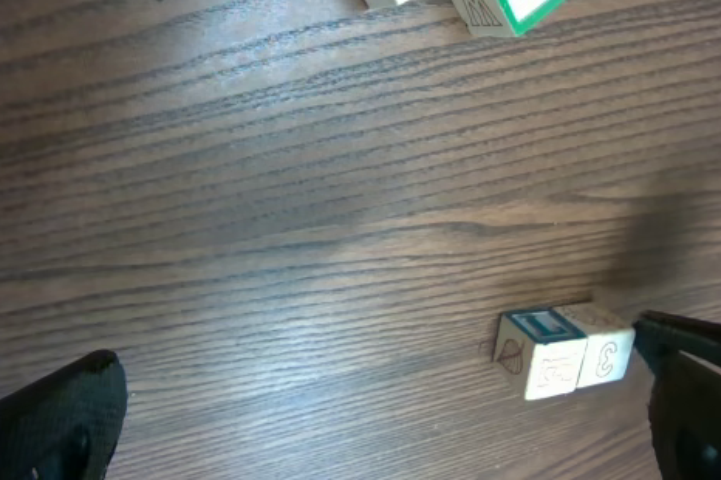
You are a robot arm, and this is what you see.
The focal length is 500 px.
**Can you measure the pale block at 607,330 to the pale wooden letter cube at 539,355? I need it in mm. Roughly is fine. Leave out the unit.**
42

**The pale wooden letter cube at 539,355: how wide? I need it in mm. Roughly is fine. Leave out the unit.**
39

